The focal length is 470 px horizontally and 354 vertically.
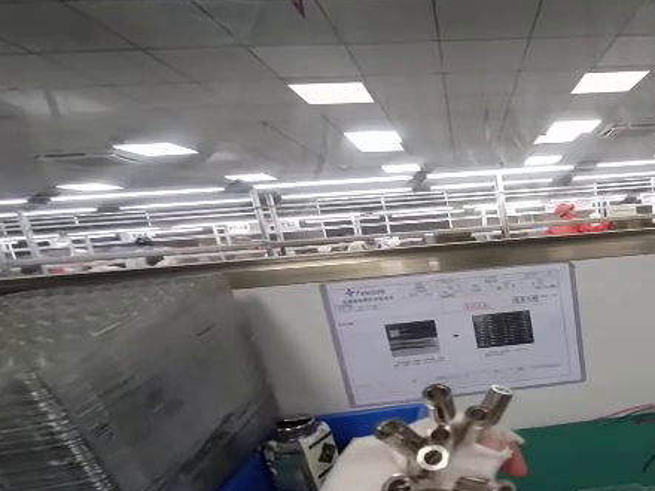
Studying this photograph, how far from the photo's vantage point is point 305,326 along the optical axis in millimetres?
631

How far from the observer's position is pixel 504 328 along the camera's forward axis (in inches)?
22.18

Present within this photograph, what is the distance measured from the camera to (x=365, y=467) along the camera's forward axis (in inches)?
5.99

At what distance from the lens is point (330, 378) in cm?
62.9

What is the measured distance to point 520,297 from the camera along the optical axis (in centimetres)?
55.5

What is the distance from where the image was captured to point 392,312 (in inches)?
23.64

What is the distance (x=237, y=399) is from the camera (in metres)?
0.54

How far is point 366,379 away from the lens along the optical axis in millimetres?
615
